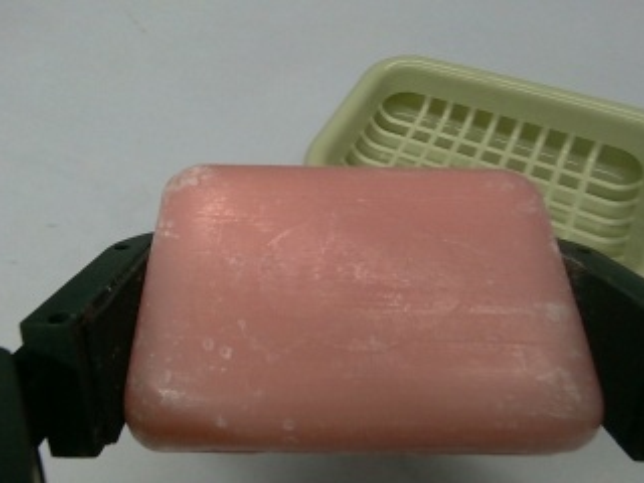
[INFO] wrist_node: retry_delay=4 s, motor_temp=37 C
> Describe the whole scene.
A pink, rounded bar that looks like soap is held between two black gripper jaws in the foreground. Behind it, a pale green basket-like dish with a grid bottom sits on a plain light grey surface.
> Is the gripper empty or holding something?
The gripper is holding something between its jaws.
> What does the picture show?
A gripper with black jaws holds a pink bar of soap, with a pale green slatted dish behind it.
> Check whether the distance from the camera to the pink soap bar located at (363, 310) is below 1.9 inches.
nope
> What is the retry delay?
The retry delay is 4 s.
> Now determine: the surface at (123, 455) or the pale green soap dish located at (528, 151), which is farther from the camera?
the pale green soap dish located at (528, 151)
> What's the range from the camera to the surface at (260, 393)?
2.4 inches
